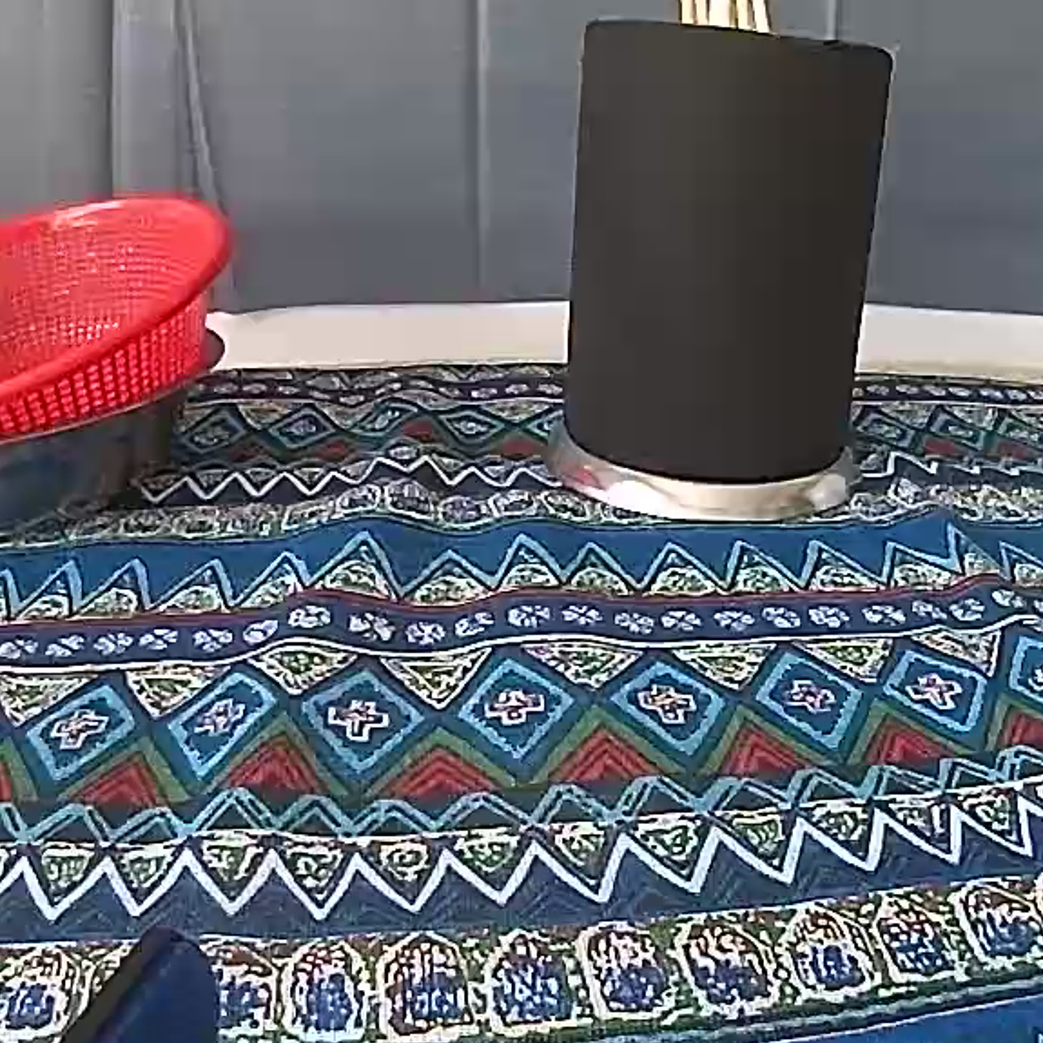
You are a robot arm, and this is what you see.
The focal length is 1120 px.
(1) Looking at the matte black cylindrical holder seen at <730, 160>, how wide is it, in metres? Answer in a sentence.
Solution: A grasp on the matte black cylindrical holder seen at <730, 160> requires a jaw opening of about 0.100m.
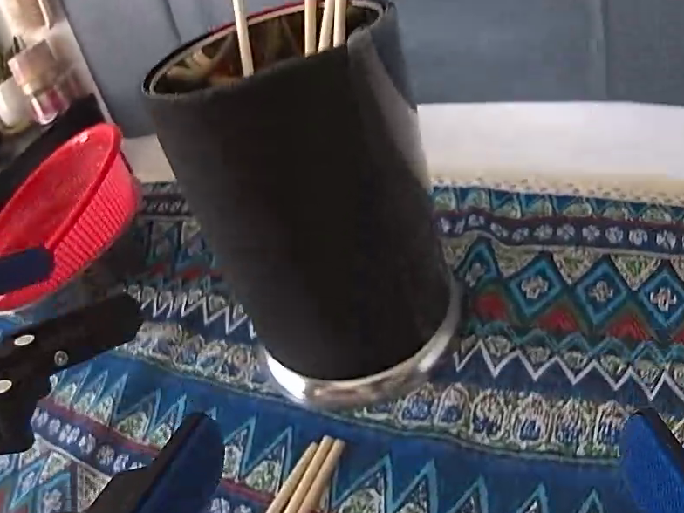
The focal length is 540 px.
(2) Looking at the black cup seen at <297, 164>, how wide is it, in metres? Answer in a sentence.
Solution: A grasp on the black cup seen at <297, 164> requires a jaw opening of about 0.095m.
